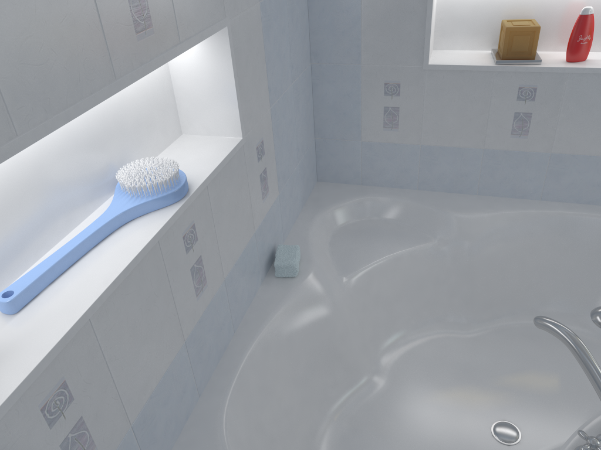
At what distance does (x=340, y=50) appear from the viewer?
208cm

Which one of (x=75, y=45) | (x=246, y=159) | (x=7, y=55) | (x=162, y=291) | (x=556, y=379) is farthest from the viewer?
(x=556, y=379)

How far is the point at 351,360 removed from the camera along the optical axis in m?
1.93

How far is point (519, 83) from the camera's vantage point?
1952 mm

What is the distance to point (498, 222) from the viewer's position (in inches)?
83.8

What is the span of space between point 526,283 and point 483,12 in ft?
3.64

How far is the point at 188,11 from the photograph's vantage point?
46.0 inches

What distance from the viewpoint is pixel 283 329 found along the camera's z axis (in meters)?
1.72

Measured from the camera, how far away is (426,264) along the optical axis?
6.99ft

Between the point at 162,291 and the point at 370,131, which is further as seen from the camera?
the point at 370,131

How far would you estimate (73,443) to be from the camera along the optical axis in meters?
0.94

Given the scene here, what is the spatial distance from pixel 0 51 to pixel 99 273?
0.46 meters

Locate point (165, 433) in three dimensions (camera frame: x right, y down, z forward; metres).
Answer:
(-0.33, 0.51, 1.28)

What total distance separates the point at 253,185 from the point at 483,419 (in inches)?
44.7

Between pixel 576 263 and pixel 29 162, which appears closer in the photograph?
pixel 29 162

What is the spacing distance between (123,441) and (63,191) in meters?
0.55

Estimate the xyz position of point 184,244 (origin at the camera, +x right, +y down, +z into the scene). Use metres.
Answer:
(-0.28, 0.05, 1.27)

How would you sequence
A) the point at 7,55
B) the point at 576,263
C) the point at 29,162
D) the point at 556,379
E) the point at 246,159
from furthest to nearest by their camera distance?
the point at 576,263 → the point at 556,379 → the point at 246,159 → the point at 29,162 → the point at 7,55

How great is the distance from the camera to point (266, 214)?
181 centimetres

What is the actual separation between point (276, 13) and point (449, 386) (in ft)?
4.79

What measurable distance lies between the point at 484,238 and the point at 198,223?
1.28 metres

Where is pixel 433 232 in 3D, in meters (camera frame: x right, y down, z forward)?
(0.55, 0.03, 2.16)

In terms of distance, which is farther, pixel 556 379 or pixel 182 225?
pixel 556 379
